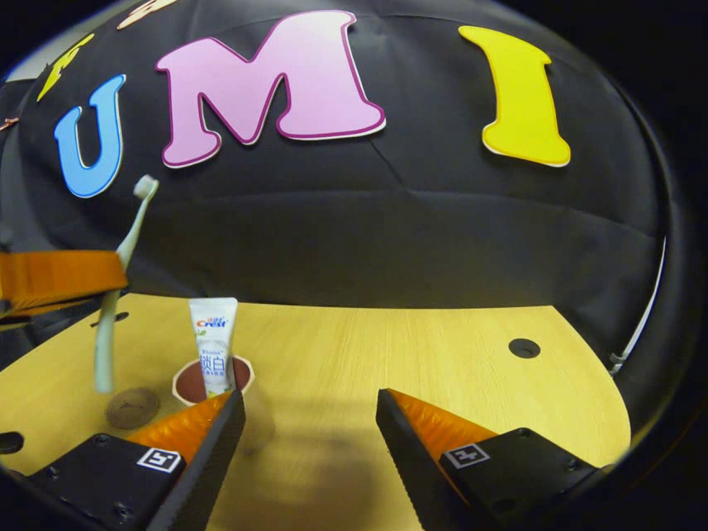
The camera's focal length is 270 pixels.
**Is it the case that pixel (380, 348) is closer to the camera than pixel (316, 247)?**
yes

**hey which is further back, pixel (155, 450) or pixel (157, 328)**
pixel (157, 328)

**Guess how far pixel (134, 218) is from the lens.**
about 41.5 centimetres

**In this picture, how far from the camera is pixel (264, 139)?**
about 33.8 centimetres

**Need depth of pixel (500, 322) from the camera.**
about 38.6 centimetres

